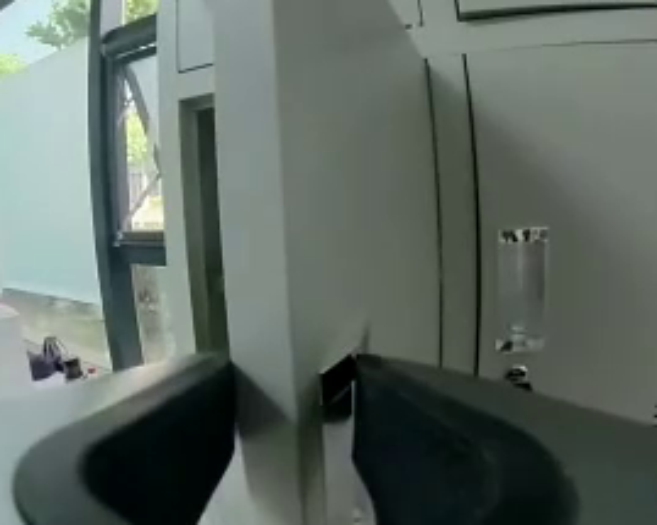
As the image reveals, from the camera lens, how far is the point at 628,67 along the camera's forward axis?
0.230 m

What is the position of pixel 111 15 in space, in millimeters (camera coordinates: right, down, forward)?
(-897, -979, 1136)

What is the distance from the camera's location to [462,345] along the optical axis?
32.4 cm

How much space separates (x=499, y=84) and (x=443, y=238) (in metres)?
0.136

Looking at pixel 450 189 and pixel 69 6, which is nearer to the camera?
pixel 450 189

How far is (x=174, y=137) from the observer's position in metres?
0.362

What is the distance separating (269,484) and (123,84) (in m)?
1.593

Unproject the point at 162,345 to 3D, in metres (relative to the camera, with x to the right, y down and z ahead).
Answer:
(-0.685, 0.368, 1.481)

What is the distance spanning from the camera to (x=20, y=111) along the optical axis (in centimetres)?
148.3

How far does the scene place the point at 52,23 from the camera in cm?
130.2

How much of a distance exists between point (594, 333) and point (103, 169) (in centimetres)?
152.0

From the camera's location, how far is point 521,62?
0.255m

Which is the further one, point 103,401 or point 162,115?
point 162,115

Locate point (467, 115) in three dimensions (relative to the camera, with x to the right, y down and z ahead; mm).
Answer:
(117, -116, 278)

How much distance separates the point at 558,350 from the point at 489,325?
0.214ft

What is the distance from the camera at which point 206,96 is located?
347 mm

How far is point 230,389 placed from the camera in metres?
0.101

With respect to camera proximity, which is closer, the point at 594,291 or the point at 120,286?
the point at 594,291

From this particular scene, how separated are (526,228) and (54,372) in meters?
2.064

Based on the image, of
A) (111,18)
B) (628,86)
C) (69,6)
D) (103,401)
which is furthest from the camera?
(69,6)

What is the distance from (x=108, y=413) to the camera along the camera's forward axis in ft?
0.220

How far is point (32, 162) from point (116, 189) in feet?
2.419

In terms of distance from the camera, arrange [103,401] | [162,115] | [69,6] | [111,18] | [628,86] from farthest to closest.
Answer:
[69,6] → [111,18] → [162,115] → [628,86] → [103,401]
